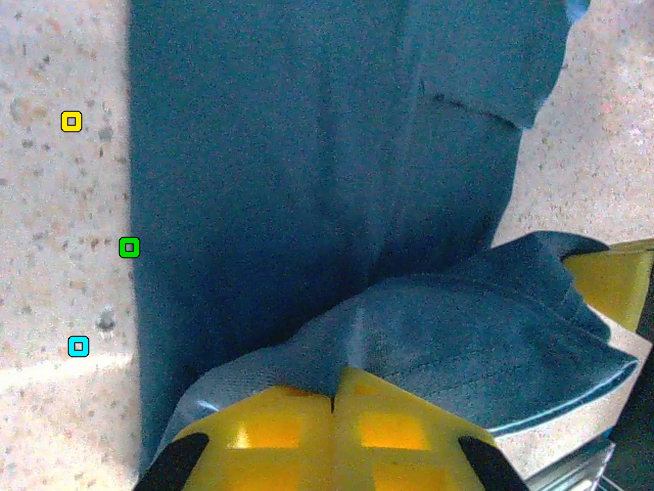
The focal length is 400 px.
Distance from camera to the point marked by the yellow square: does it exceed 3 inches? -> Yes.
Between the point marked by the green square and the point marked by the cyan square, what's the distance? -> 1.7 inches.
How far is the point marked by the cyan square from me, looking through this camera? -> 6.0 inches.
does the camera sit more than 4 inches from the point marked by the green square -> Yes.
